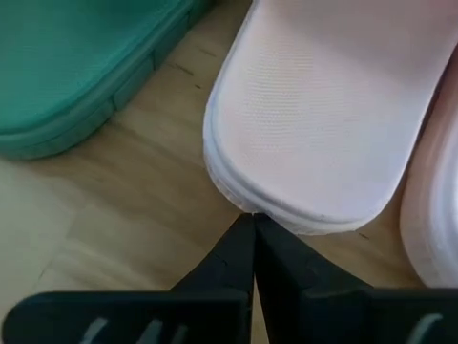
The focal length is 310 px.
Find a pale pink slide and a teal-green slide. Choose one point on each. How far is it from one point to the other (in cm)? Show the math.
Pale pink slide: pixel (334, 65), depth ≈ 11.8 cm
Teal-green slide: pixel (33, 65), depth ≈ 10.9 cm
Gap across the image ≈ 11.0 cm
Depth gap = 11.8 − 10.9 = 0.9 cm
Distance = √(gap across the image² + depth gap²) = √(11.0² + 0.9²) = 11.0 cm
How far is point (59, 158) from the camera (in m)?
0.13
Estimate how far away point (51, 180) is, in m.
0.12
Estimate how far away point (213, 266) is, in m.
0.07
